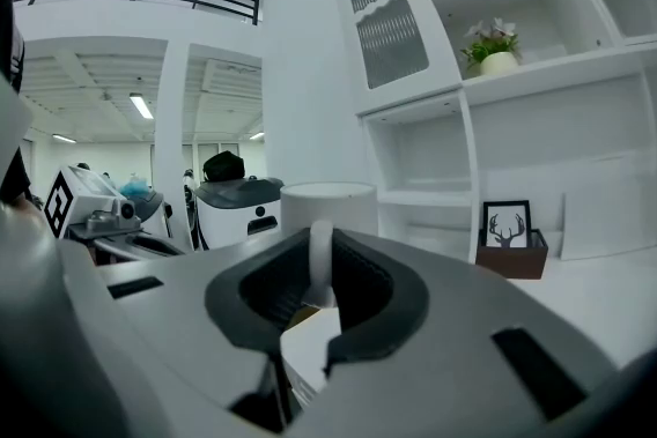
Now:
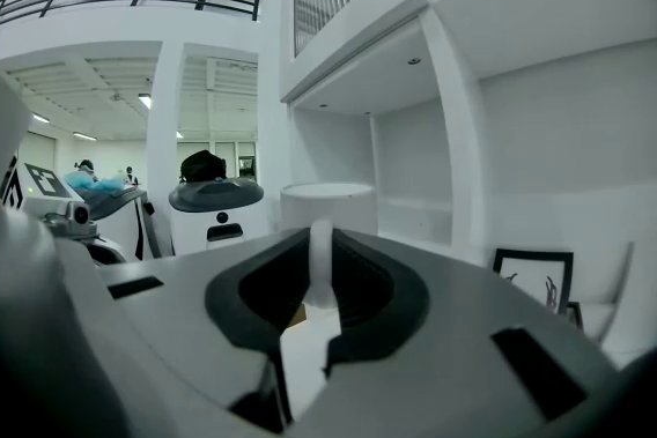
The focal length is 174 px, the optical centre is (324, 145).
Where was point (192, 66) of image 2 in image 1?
[192, 67]
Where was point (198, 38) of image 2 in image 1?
[203, 40]
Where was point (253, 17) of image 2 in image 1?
[254, 22]
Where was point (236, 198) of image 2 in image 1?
[269, 193]
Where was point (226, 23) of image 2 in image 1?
[231, 26]
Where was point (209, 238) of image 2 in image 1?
[249, 231]
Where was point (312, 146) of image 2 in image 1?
[375, 144]
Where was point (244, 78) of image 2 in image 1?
[240, 80]
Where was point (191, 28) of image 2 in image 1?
[196, 29]
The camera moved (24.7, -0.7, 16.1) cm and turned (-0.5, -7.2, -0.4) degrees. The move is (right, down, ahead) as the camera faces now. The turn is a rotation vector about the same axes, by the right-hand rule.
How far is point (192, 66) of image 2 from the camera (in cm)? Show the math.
Same point in image 1: (192, 67)
Lens distortion: too large to triangulate
Estimated depth ≈ 184.5 cm
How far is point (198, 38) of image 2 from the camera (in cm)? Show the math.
Same point in image 1: (203, 40)
Lens distortion: too large to triangulate
Estimated depth ≈ 137.4 cm
